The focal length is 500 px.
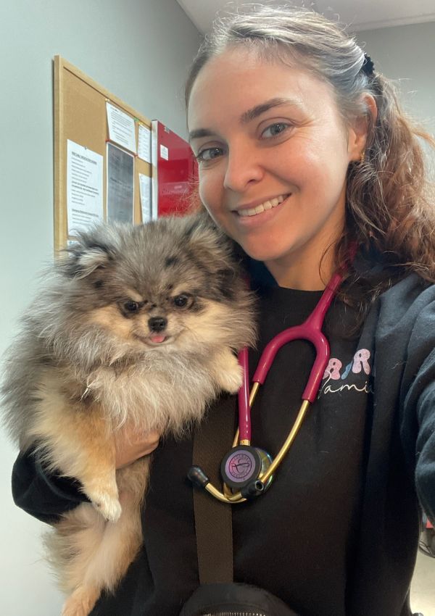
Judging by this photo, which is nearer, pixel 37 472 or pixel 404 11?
pixel 37 472

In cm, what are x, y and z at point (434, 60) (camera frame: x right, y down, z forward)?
(164, -187, 378)

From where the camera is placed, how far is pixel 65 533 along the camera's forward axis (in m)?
1.37

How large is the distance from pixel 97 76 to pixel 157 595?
7.57 feet

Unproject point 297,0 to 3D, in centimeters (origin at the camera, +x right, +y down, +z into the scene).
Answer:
(57, -217, 353)

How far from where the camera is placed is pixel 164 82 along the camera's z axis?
3230 mm

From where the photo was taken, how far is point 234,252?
1390 mm

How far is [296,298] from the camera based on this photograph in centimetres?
118

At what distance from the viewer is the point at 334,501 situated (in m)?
0.89

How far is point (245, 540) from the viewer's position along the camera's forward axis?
94 centimetres

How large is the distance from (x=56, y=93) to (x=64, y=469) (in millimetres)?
1648

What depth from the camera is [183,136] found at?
3553mm

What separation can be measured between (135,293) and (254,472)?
21.4 inches

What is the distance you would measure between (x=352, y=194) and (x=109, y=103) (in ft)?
5.77

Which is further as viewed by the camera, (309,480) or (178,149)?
(178,149)

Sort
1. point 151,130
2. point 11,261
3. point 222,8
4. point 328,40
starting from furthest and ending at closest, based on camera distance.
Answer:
point 222,8 → point 151,130 → point 11,261 → point 328,40

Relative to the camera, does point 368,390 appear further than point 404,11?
No

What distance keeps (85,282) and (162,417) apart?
1.31 feet

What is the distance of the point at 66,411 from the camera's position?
1.16 m

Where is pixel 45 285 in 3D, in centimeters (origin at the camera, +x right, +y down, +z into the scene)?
(-48, -6, 140)

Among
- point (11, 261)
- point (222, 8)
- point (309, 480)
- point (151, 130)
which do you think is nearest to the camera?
point (309, 480)

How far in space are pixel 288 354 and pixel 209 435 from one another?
25cm

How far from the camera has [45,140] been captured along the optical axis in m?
2.09
